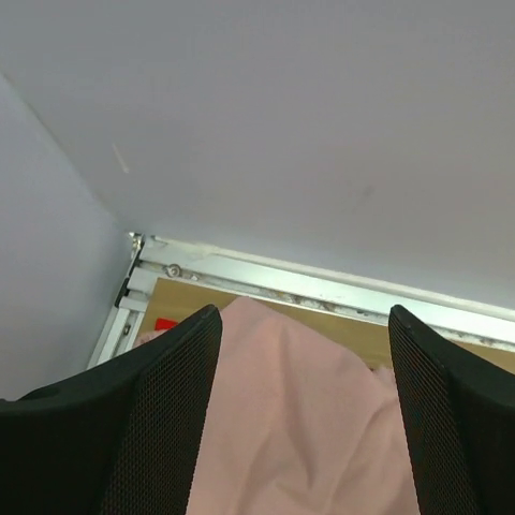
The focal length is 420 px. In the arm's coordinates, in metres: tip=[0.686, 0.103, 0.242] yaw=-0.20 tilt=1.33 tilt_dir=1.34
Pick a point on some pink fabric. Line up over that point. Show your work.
Pink fabric: pixel (304, 437)
Going straight down, the gripper lands at: (292, 387)
Offset right in the picture ≈ 0.009 m
Offset up in the picture ≈ -0.032 m
Picture right, in the arm's axes = (cos(yaw), sin(yaw)) = (cos(-0.20), sin(-0.20)) = (0.980, -0.199)
Picture up, in the arm's axes = (-sin(yaw), cos(yaw)) = (0.199, 0.980)
Move = offset right * picture right + offset up * picture up = 0.009 * (0.980, -0.199) + (-0.032) * (0.199, 0.980) = (0.002, -0.033) m
Target = tip + move = (0.686, 0.103) + (0.002, -0.033) = (0.688, 0.070) m
Length of the move = sqrt(0.002^2 + (-0.033)^2) = 0.033 m
Lined up to begin with (within 0.02 m)? 0.033 >= 0.02, so no
